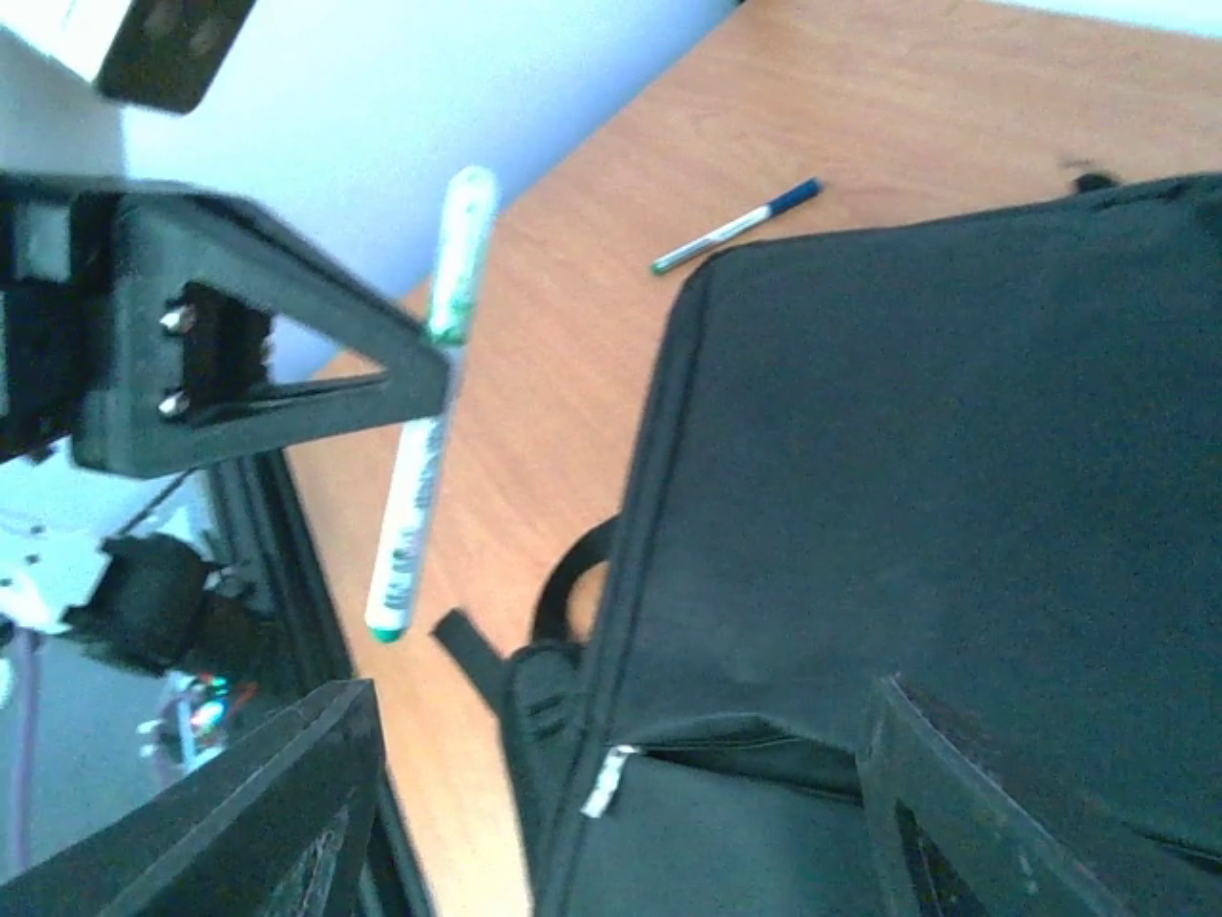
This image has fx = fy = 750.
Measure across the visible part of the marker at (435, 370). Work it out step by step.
Real size: about 13.4 cm
Opposite edges: (379, 638), (478, 167)
Size in pixels = sqrt((478 - 379)^2 + (638 - 167)^2) = 481 px
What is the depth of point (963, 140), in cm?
52.0
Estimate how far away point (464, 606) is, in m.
0.516
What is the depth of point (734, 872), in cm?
26.5
